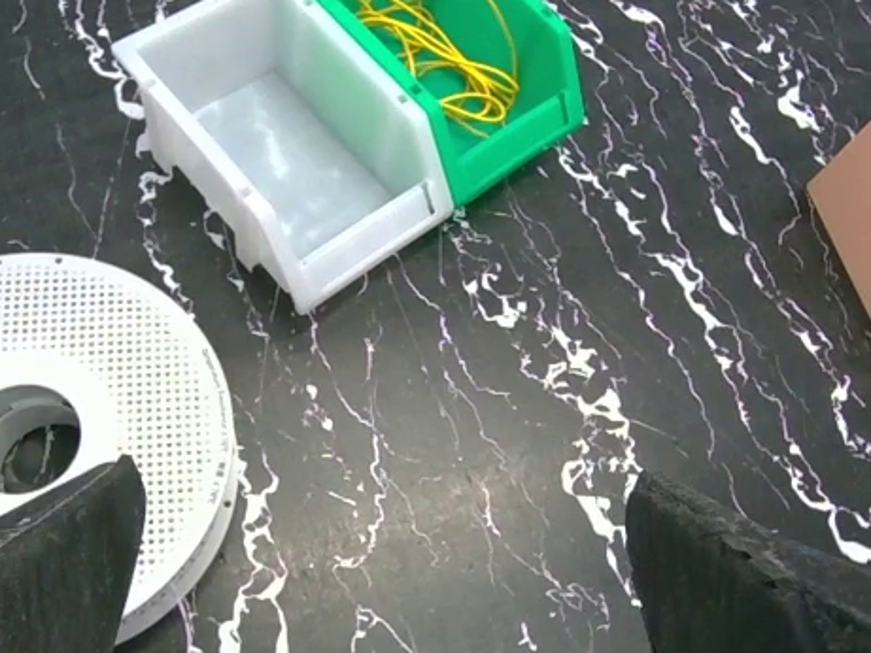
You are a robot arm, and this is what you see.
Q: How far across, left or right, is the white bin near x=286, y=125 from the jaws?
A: 0.069 m left.
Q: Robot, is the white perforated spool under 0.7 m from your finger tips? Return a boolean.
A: True
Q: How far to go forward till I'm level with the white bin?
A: 0.402 m.
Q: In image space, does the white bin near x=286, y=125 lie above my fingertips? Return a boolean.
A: True.
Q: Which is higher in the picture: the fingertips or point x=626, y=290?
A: Point x=626, y=290.
